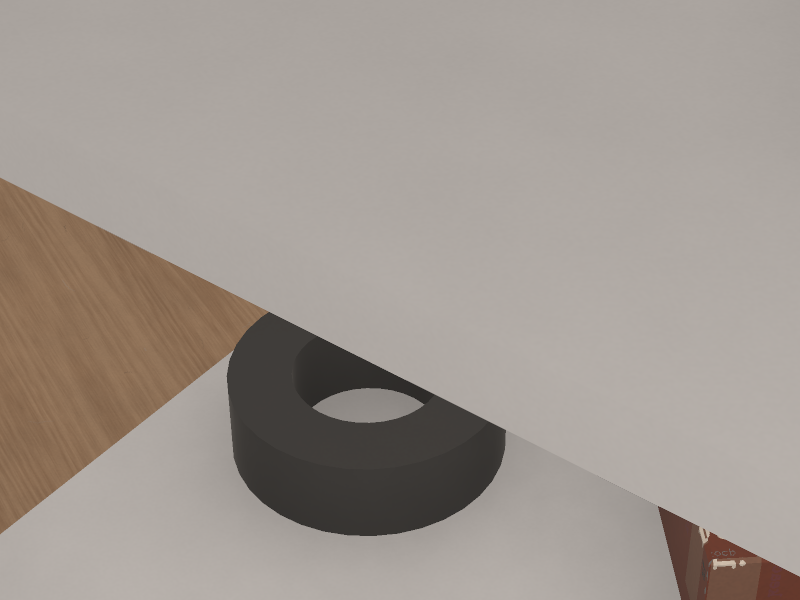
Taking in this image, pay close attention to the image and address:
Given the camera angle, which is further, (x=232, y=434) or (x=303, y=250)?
(x=232, y=434)

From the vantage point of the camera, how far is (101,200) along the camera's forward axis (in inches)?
10.29

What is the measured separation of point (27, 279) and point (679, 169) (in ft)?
1.587

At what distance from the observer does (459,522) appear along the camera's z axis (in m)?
0.396

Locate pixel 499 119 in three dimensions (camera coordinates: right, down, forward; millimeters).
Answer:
(14, -25, 262)

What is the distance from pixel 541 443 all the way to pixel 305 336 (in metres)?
0.187

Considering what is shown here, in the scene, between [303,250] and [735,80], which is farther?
[735,80]

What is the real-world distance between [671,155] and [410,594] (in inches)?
5.95

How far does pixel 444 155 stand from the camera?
25.6 centimetres

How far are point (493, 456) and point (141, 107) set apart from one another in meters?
0.158

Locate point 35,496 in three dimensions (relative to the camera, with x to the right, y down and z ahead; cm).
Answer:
(-11.8, 6.3, 61.6)

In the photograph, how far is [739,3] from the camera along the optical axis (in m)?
0.286

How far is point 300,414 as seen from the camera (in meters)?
0.393

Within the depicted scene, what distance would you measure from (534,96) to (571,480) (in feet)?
0.506

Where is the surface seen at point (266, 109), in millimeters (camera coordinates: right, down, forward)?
(-18, -26, 265)

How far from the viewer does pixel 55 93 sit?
0.268 m

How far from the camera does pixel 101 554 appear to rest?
0.389m

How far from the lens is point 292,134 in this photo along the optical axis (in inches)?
10.23

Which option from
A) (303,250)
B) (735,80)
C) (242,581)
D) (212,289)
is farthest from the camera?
(212,289)

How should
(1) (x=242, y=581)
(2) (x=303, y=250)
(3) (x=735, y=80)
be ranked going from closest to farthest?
(2) (x=303, y=250), (3) (x=735, y=80), (1) (x=242, y=581)

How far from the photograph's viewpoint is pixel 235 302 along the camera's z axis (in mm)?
693
